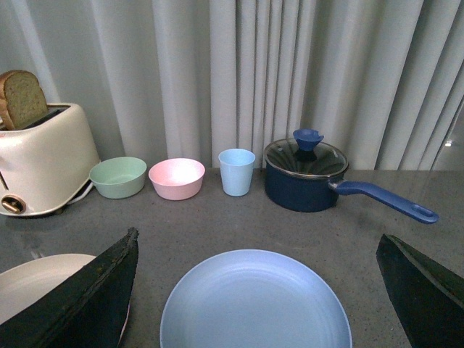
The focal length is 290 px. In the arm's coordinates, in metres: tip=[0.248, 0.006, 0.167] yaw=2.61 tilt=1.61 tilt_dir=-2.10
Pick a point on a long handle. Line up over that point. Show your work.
Long handle: at (424, 215)
Spot straight below the gripper: below the image
Error right in the image ~ 0.263 m
Error up in the image ~ 0.263 m
Image right, in the arm's axes = (cos(yaw), sin(yaw)) = (cos(2.61), sin(2.61)) = (-0.862, 0.507)
Image up, in the arm's axes = (-sin(yaw), cos(yaw)) = (-0.507, -0.862)
Move = error right * image right + error up * image up = 0.263 * (-0.862, 0.507) + 0.263 * (-0.507, -0.862) = (-0.360, -0.093) m
Goal = tip + move = (0.248, 0.006) + (-0.360, -0.093) = (-0.112, -0.087) m
Length of the move = sqrt((-0.360)**2 + (-0.093)**2) = 0.372 m
Already lined up (within 0.02 m)? 0.372 >= 0.02, so no
